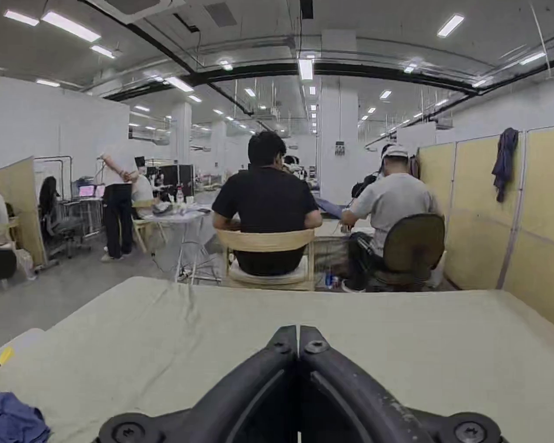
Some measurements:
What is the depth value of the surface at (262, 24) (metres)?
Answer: about 5.230 metres
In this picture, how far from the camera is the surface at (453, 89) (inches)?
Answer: about 194.5 inches
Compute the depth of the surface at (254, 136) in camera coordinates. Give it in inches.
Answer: about 53.6 inches
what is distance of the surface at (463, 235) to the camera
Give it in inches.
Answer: about 69.6 inches
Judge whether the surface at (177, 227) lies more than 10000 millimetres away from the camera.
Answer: no
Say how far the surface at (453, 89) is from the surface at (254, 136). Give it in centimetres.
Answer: about 681.3 centimetres
